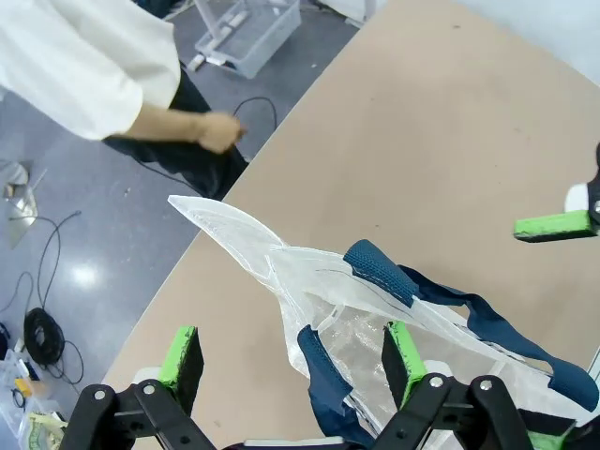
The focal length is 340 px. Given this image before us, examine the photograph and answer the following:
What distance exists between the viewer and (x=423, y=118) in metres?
0.440

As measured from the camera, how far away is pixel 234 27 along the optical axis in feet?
5.137

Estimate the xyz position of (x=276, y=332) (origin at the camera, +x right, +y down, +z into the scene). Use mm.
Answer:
(-22, 129, 425)

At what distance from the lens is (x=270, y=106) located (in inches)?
60.62

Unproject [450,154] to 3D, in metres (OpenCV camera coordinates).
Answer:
(0.215, -0.106, 0.422)

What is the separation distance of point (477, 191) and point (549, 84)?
0.841 ft

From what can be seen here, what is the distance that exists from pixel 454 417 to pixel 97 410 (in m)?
0.116

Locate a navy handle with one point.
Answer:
(375, 267)

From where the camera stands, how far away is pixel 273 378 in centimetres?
41.3

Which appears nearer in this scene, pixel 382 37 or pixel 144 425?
pixel 144 425

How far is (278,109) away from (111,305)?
1.256 meters

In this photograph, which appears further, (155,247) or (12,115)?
(12,115)

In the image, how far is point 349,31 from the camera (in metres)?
1.569

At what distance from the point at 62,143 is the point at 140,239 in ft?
3.482

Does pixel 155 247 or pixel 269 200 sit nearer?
pixel 269 200

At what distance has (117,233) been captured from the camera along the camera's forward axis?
157.0 centimetres

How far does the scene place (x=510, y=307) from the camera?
14.36 inches

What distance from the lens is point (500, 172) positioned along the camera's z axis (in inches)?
15.76
